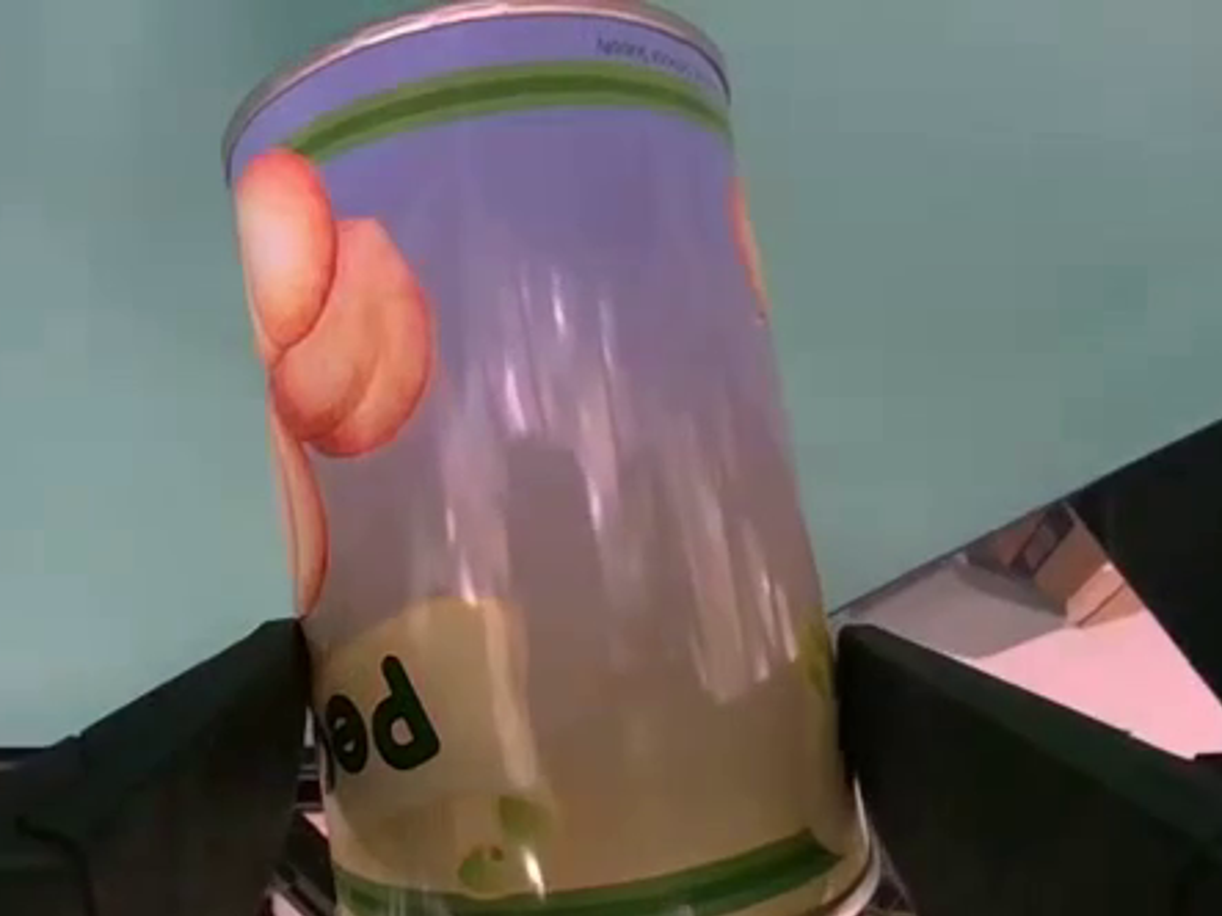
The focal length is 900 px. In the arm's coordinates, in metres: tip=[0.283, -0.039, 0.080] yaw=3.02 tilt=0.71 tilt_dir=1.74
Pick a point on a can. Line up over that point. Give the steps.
Can: pixel (599, 826)
Where the gripper would land: (432, 202)
Gap right in the picture ≈ -0.006 m, ignoring height (the point only appears right of the landing spot because of the viewpoint)
Gap up in the picture ≈ 0.017 m, ignoring height (the point only appears below the landing spot because of the viewpoint)
Picture right, in the arm's axes = (cos(yaw), sin(yaw)) = (cos(3.02), sin(3.02)) = (-0.993, 0.121)
Picture up, in the arm's axes = (-sin(yaw), cos(yaw)) = (-0.121, -0.993)
Move = gap right × picture right + gap up × picture up = -0.006 × (-0.993, 0.121) + 0.017 × (-0.121, -0.993) = (0.004, -0.018) m
Target = tip + move = (0.283, -0.039) + (0.004, -0.018) = (0.287, -0.057) m
Distance to move = √(0.004² + (-0.018)²) = 0.018 m
Lined up already (within 0.02 m)? 0.018 < 0.02, so yes
